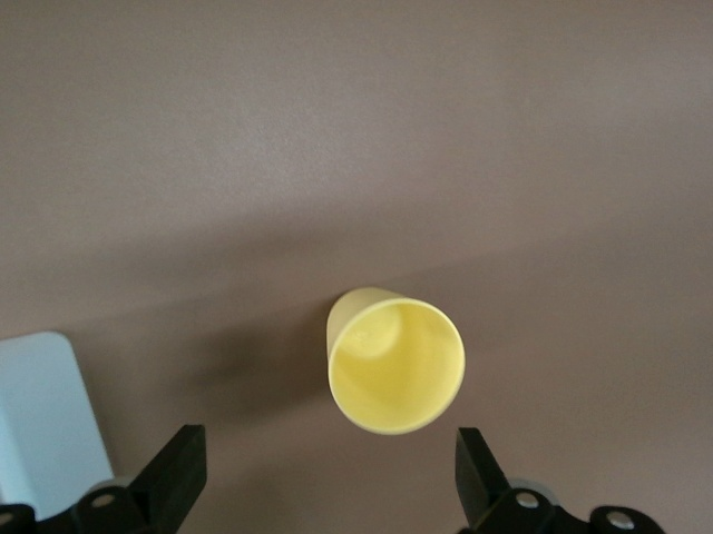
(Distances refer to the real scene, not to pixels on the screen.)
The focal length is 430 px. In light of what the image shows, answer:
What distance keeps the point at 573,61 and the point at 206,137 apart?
26.8cm

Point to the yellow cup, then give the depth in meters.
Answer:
(394, 362), 0.308 meters

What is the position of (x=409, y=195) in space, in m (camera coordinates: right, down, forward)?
(0.035, -0.055, 0.309)

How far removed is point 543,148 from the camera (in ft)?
1.061

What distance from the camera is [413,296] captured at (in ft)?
1.063

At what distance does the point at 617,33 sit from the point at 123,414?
1.479ft

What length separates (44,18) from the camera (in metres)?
0.246

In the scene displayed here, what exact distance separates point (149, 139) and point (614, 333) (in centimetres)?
38.8

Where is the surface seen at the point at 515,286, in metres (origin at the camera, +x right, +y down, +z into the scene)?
(0.122, 0.012, 0.340)

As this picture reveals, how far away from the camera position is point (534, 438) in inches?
14.60

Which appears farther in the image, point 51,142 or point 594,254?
point 594,254

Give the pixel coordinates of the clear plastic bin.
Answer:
(46, 412)

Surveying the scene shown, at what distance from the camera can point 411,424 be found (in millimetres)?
250

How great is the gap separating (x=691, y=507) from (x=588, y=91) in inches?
16.27

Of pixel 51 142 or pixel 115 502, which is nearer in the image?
pixel 115 502

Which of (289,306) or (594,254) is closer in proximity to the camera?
(289,306)

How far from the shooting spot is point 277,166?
0.287 meters

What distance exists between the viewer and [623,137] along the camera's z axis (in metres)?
0.336

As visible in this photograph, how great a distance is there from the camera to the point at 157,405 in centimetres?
29.9
